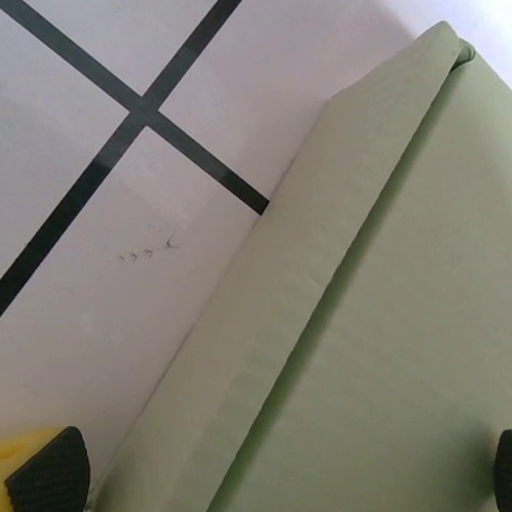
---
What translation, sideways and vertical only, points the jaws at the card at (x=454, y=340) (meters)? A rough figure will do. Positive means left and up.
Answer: (-0.03, 0.02)
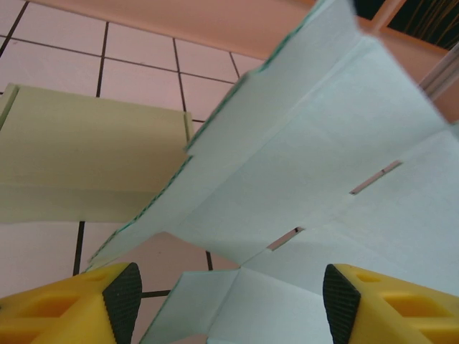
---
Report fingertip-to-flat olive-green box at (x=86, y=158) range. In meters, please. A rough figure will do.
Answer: 0.17
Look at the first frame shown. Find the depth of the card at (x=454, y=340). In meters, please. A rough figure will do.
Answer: 0.09
